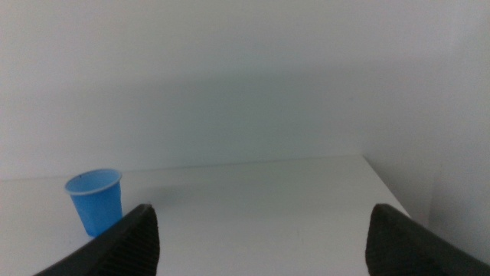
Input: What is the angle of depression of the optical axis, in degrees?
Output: about 19°
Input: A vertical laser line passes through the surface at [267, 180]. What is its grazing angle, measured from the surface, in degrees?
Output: about 90°
